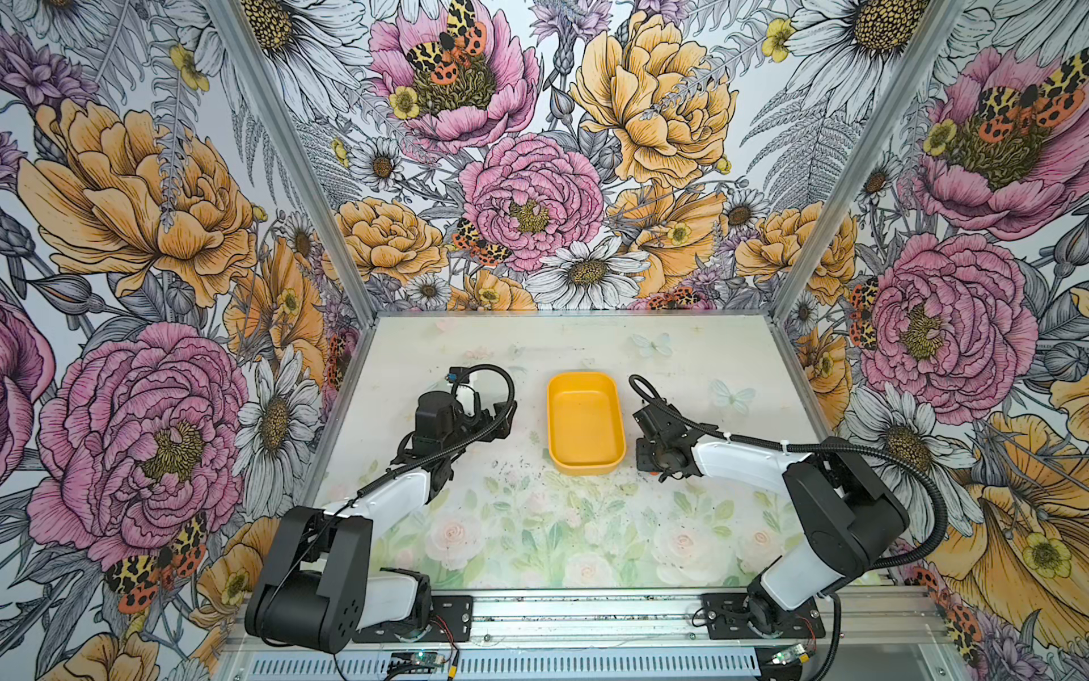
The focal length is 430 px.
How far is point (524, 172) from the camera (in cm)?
96.3
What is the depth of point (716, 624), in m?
0.746
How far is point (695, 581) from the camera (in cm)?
79.8
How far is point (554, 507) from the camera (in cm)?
88.8
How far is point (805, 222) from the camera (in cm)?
106.2
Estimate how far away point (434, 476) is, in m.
0.666
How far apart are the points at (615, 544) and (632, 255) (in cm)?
69.4
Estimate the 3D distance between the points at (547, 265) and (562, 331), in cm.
18.6
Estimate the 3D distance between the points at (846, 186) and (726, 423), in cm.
59.2
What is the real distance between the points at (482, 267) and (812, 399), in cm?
93.2
